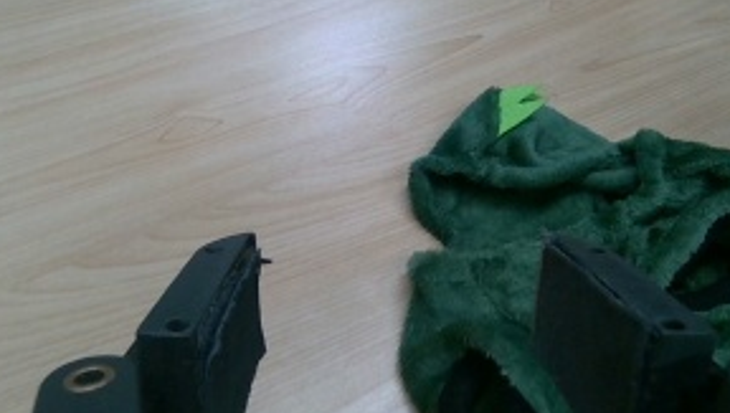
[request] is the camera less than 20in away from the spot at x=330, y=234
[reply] yes
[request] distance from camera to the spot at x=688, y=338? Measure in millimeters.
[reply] 67mm
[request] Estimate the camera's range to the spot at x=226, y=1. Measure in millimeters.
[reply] 341mm
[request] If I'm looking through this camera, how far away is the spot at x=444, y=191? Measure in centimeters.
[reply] 25.2cm
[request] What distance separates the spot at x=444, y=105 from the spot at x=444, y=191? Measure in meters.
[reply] 0.068m
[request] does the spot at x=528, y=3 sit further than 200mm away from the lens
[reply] yes
